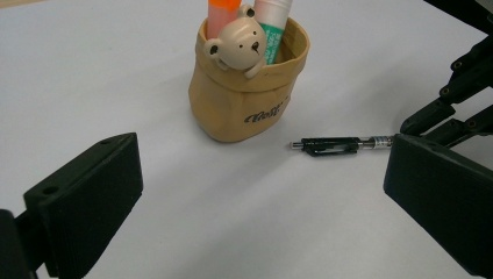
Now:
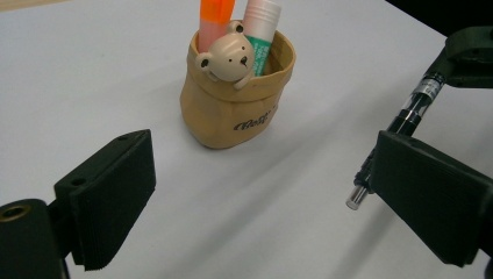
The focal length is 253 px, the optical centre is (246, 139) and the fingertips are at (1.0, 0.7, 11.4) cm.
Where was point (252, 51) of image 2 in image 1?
[264, 37]
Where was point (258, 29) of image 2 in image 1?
[270, 15]
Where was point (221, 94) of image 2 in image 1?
[231, 84]
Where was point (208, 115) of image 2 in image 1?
[218, 107]
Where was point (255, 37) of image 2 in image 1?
[266, 24]
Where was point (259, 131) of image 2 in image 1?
[271, 124]
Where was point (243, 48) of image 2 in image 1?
[255, 33]
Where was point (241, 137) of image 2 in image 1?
[252, 130]
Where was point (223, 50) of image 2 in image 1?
[233, 35]
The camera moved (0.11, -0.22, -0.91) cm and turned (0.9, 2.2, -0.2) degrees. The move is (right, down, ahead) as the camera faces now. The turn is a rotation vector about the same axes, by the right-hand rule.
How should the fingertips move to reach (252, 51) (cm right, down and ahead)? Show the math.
Same point in image 1: (264, 37)
Lens distortion: small
Without the rotation = (264, 37) rotated by (-0.9, -2.2, 0.2) degrees = (255, 42)
Shift in y = 42 - 51 = -9 px, too small to triangulate
Depth by eye: about 14.5 cm
Right of the camera = (x - centre x) * depth / focal length = (252 - 246) * 14.5 / 253 = 0.3 cm
Down from the camera = (y - centre y) * depth / focal length = (51 - 139) * 14.5 / 253 = -5.0 cm
Offset = (right, down, depth) - fingertips = (0.3, -5.0, 14.5) - (1.0, 0.7, 11.4) = (-0.7, -5.7, 3.1) cm
Between the fingers? no
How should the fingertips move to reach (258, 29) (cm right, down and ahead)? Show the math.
Same point in image 1: (270, 15)
Lens distortion: small
Without the rotation = (270, 15) rotated by (-0.9, -2.2, 0.2) degrees = (261, 20)
Shift in y = 20 - 29 = -9 px, too small to triangulate
Depth by eye: about 17.8 cm
Right of the camera = (x - centre x) * depth / focal length = (258 - 246) * 17.8 / 253 = 0.8 cm
Down from the camera = (y - centre y) * depth / focal length = (29 - 139) * 17.8 / 253 = -7.7 cm
Offset = (right, down, depth) - fingertips = (0.8, -7.7, 17.8) - (1.0, 0.7, 11.4) = (-0.2, -8.4, 6.4) cm
Between the fingers? no
